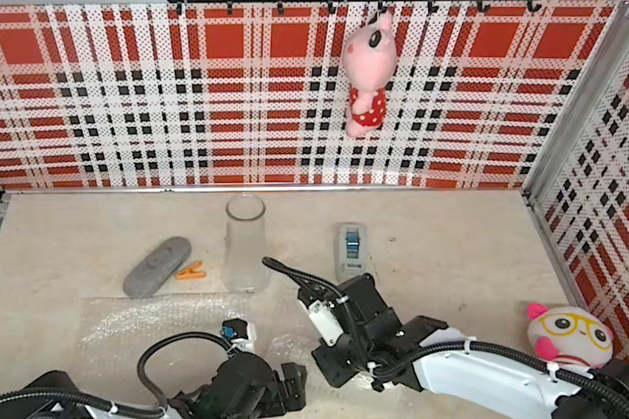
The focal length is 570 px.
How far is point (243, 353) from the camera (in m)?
0.738
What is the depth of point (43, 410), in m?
0.495
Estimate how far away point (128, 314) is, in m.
1.016
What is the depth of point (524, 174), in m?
1.241
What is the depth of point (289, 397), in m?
0.818
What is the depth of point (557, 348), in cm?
91.2
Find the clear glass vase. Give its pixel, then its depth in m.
(246, 245), 0.995 m
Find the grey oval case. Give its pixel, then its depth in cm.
(153, 272), 106.1 cm
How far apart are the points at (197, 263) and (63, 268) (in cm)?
26.2
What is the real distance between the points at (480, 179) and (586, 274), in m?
0.291
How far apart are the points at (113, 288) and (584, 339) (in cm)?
81.3
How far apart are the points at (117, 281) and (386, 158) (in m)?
0.630
